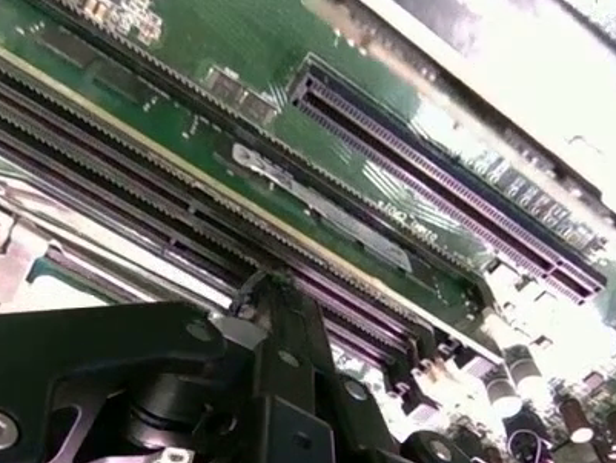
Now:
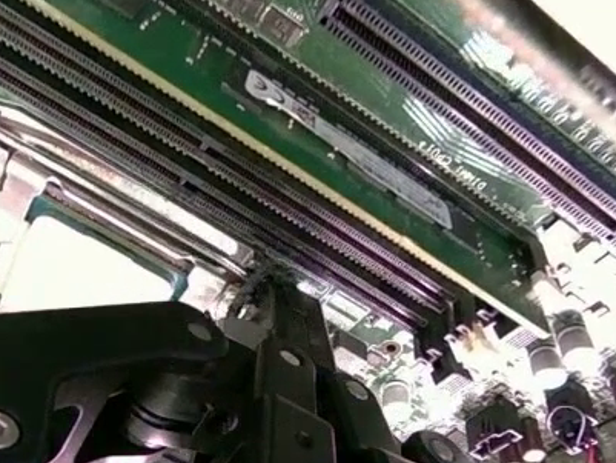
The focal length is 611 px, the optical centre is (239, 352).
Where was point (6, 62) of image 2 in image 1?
[16, 139]
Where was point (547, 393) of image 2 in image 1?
[505, 421]
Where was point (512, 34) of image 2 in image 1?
[453, 107]
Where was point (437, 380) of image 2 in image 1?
[407, 412]
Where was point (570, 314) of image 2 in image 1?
[519, 348]
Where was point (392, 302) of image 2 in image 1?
[362, 343]
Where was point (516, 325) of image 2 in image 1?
[474, 354]
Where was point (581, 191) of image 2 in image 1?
[517, 237]
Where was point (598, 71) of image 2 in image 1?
[516, 132]
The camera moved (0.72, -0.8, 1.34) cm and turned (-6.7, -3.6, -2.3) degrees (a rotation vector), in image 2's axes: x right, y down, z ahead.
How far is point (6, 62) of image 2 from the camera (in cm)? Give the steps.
In image 1: (16, 139)
Lens distortion: small
Corrected for the turn = (16, 139) rotated by (6.7, 3.6, 2.3) degrees = (59, 52)
Disparity in x = 59 - 6 = 53 px
Pixels from centre = 59 - 239 = -180 px
Depth = (focal length * move right - pixels from centre * move ahead) / disparity = (611 * 0.72 - (-180) * 1.34) / 53 = (439.92 - (-241.2)) / 53 = 681.12 / 53 = 12.9 cm
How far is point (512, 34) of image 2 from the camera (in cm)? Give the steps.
In image 1: (453, 107)
Lens distortion: small
Corrected for the turn = (453, 107) rotated by (6.7, 3.6, 2.3) degrees = (523, 22)
Disparity in y = 22 - 34 = -12 px
Pixels from centre = 22 - 352 = -330 px
Depth = (focal length * move down - pixels from centre * move ahead) / disparity = (611 * (-0.8) - (-330) * 1.34) / (-12) = (-488.8 - (-442.2)) / (-12) = -46.6 / (-12) = 3.9 cm
